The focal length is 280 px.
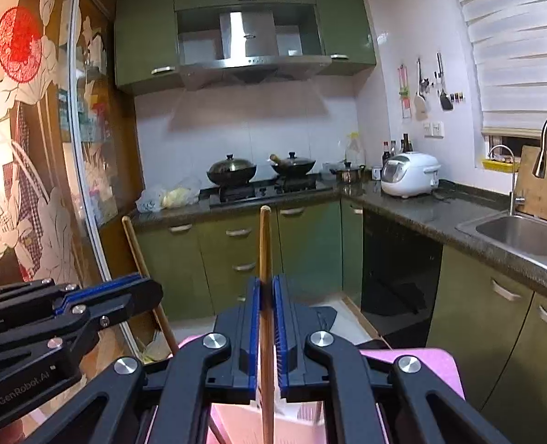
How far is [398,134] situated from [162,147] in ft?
5.56

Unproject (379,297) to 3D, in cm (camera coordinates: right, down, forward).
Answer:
(55.8, 39.4, 138.0)

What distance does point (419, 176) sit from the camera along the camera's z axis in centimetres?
127.5

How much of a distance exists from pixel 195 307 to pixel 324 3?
223.8 cm

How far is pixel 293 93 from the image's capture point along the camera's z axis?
6.721 feet

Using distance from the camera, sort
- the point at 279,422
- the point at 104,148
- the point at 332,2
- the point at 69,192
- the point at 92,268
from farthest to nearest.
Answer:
the point at 332,2
the point at 104,148
the point at 92,268
the point at 69,192
the point at 279,422

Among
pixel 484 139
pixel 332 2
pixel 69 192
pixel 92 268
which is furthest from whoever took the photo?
pixel 332 2

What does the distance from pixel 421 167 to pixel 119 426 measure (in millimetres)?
1489

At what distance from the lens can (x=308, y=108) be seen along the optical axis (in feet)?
6.89

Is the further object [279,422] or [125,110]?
[125,110]

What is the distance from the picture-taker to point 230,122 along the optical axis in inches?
78.81

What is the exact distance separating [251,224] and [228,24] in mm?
1337

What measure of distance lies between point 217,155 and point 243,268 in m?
0.88

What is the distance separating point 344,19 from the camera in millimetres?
1567

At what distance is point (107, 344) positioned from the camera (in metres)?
0.99

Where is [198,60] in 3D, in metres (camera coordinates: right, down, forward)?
(-0.555, -1.217, 1.834)

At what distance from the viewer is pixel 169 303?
1.67m

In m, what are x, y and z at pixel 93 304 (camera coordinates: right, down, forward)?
(-0.091, 0.043, 0.118)

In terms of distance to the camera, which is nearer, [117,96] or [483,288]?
[483,288]

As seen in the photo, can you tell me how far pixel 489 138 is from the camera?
112.7 cm

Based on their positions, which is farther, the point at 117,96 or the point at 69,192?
the point at 117,96

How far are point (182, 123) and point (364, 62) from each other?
1386mm

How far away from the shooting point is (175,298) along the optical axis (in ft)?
5.47
